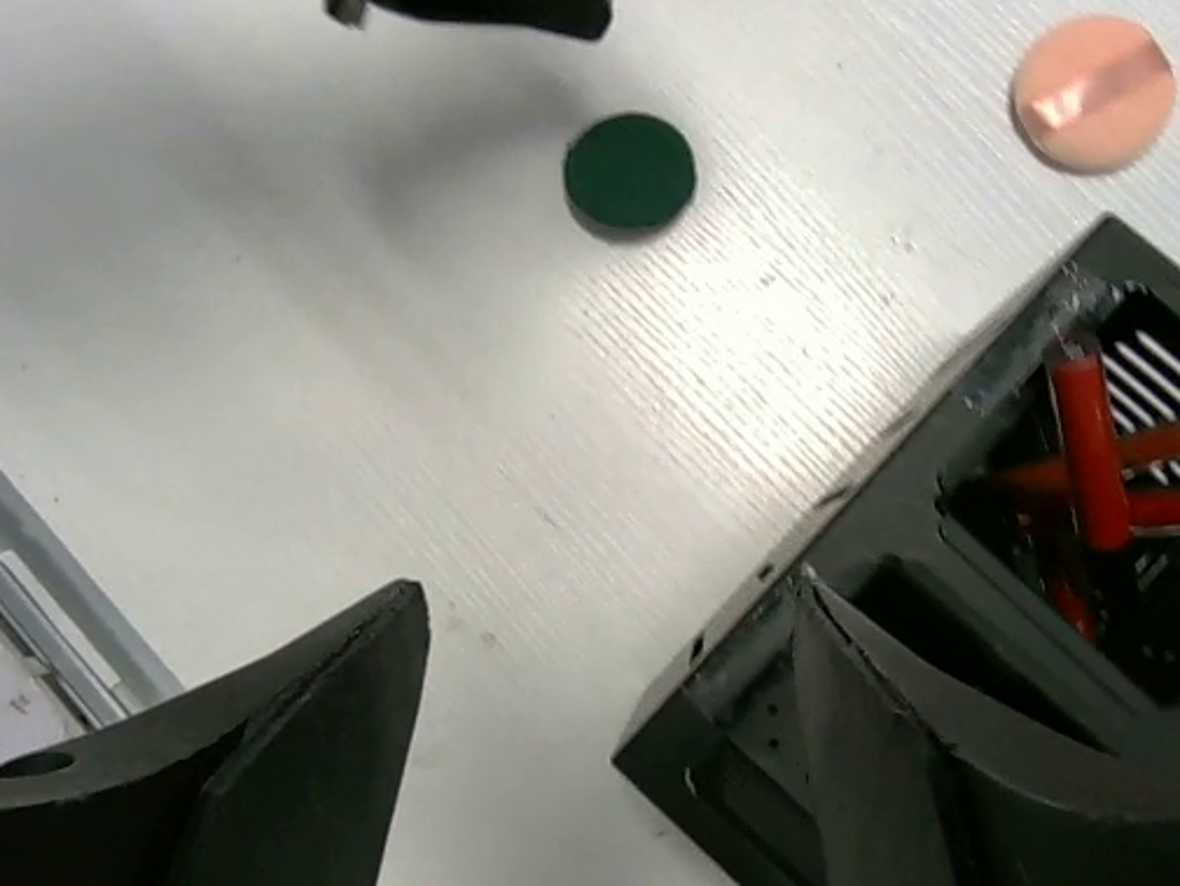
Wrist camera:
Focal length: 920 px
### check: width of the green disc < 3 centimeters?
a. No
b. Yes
a. No

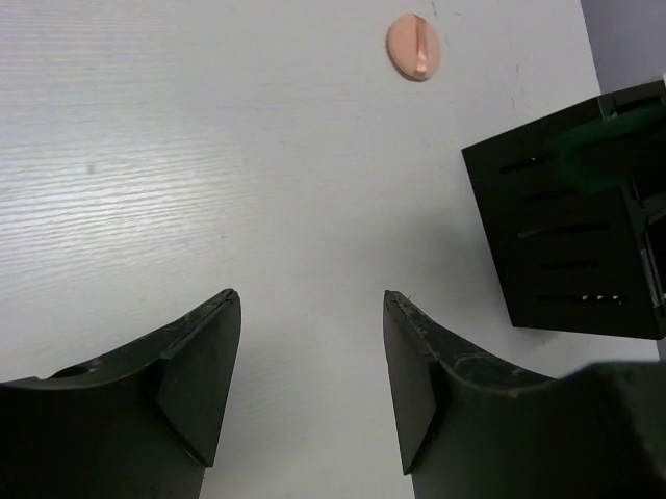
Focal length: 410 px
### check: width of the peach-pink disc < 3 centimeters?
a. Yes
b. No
b. No

